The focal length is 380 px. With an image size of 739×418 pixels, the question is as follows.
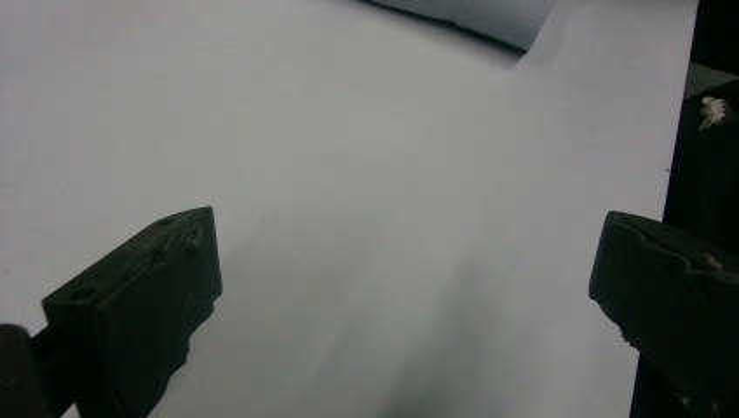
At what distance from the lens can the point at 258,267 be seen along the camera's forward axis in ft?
0.521

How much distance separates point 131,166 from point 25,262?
0.190ft

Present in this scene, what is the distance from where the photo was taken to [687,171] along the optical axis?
221 millimetres

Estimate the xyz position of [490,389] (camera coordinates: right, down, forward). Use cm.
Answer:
(4.4, 6.6, 13.7)

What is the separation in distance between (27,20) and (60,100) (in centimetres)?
9.0

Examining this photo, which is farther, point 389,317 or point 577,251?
point 577,251

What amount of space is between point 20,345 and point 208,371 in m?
0.094

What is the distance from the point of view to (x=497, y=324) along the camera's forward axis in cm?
15.1

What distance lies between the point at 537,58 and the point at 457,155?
11.2cm

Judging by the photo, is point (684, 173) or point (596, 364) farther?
point (684, 173)

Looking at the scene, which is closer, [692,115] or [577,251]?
[577,251]

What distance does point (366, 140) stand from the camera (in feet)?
0.665

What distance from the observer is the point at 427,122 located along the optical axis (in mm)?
212

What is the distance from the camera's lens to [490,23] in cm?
24.5

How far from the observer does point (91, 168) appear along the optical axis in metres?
0.182

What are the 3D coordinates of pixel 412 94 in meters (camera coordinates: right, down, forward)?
(0.025, -0.068, 0.225)

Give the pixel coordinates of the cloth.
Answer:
(480, 13)

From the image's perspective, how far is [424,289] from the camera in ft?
0.516
